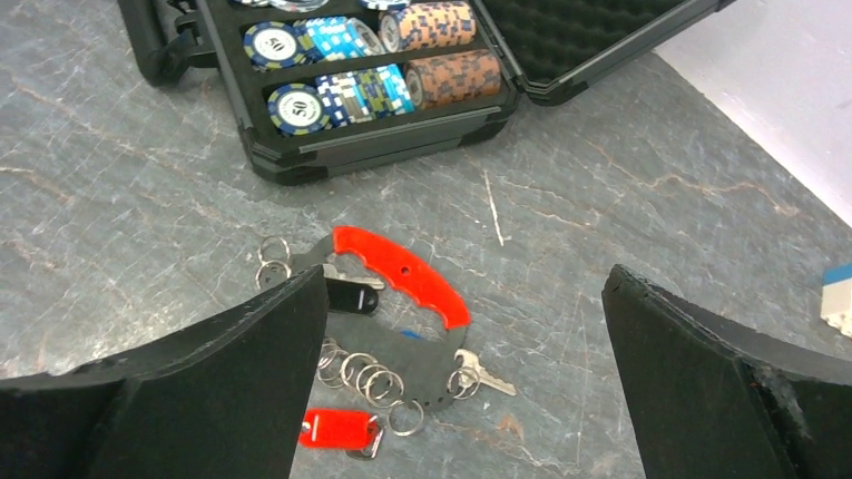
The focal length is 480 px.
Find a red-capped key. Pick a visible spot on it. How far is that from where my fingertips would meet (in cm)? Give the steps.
Where the fingertips would meet: pixel (464, 274), depth: about 15.0 cm
Red-capped key: pixel (335, 429), depth: about 29.3 cm
Forward = object depth - fingertip depth = 29.3 - 15.0 = 14.3 cm
Right of the fingertips: about -8.0 cm
Down from the fingertips: about 11.1 cm
Total distance = sqrt(forward^2 + right^2 + down^2) = sqrt(14.3^2 + (-8.0)^2 + 11.1^2) = 19.8 cm
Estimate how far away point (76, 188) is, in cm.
30.6
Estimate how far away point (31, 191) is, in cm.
29.8
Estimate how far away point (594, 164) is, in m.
0.454
